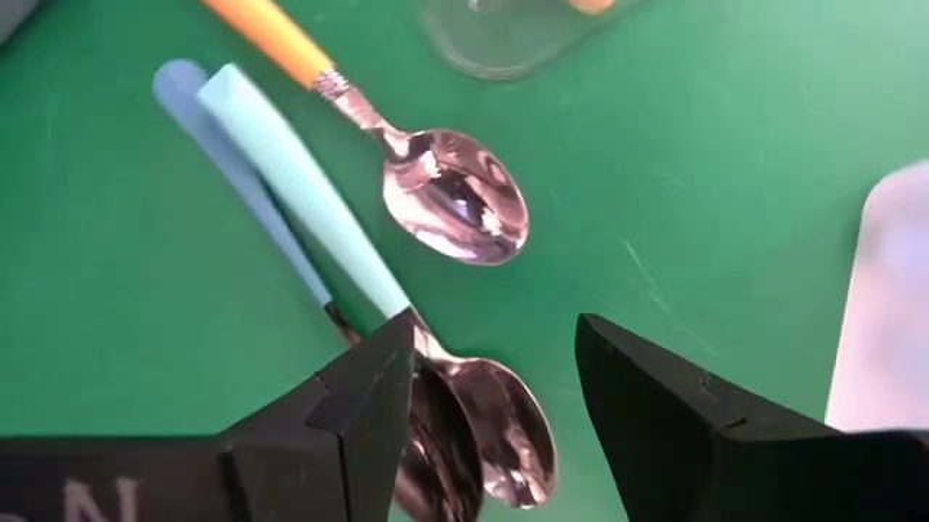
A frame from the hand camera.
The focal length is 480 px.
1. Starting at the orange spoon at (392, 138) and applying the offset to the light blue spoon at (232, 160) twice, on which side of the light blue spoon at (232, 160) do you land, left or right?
left
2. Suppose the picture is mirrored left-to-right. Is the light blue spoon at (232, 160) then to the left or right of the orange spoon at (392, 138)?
right
